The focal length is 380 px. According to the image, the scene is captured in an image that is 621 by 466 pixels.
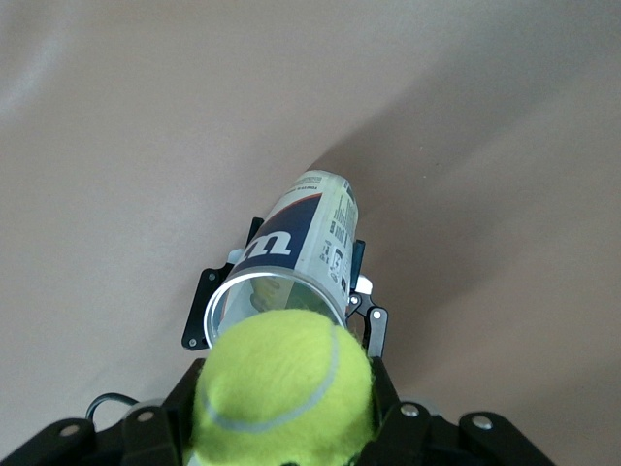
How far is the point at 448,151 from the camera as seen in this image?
35.0 centimetres

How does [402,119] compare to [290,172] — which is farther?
[290,172]

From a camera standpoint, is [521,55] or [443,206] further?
[443,206]

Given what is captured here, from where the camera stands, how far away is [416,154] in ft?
1.17

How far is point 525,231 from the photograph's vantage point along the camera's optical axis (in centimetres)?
37.2

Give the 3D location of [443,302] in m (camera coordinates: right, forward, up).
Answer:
(0.146, 0.416, -0.075)

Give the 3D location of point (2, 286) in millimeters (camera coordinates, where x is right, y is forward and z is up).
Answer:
(-398, 478, -67)

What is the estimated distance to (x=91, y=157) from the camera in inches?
15.60

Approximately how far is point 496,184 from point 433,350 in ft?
0.68

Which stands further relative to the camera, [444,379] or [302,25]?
[444,379]

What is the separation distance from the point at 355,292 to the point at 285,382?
0.17 m

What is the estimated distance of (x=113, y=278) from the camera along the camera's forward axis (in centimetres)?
45.5

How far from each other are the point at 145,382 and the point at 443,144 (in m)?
0.49

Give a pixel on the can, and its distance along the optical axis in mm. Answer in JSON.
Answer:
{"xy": [291, 254], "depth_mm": 220}

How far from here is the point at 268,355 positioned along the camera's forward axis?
0.397 feet

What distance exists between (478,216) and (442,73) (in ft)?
0.46

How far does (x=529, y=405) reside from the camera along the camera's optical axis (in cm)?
45.9

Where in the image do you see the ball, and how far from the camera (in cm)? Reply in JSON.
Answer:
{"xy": [282, 387], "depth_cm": 11.4}

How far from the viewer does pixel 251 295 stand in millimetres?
274
